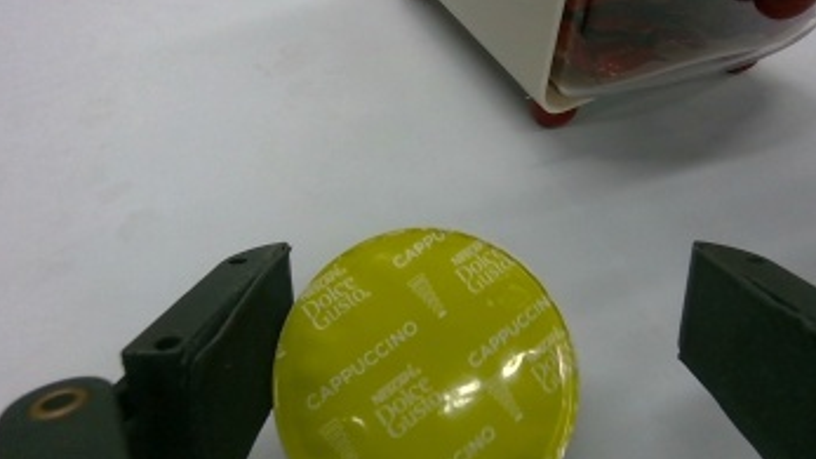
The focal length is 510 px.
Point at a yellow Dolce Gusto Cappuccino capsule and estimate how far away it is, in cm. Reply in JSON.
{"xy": [426, 373], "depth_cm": 9.0}
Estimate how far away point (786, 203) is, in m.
0.17
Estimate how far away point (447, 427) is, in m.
0.09
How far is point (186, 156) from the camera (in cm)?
17.4
